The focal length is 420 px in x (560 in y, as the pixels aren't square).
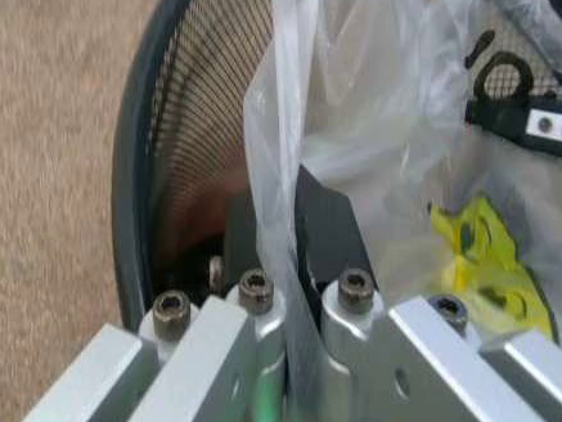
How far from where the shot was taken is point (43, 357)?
1.090 ft

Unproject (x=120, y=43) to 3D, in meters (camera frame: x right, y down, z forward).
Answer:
(-0.171, -0.134, 0.427)

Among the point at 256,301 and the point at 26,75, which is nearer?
the point at 256,301

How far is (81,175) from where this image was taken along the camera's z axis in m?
0.378

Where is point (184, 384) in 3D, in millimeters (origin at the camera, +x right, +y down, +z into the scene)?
(-16, 21, 69)

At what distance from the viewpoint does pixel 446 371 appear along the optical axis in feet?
0.235

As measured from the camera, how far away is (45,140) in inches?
14.70

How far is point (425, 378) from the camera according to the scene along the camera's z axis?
7.6cm

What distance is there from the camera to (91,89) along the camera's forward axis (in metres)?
0.402

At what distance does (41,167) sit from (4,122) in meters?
0.048

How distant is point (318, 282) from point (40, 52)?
40.4cm

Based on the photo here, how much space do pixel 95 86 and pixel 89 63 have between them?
0.021m

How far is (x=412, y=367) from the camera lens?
7.8cm

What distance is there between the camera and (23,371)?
1.066 feet

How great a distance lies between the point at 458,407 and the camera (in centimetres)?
6.9

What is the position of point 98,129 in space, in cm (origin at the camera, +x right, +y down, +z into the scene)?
(-17.9, -6.0, 39.5)

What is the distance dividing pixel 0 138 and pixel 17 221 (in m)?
0.063

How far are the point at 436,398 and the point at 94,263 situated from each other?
0.349 metres

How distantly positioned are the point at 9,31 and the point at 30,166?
112mm
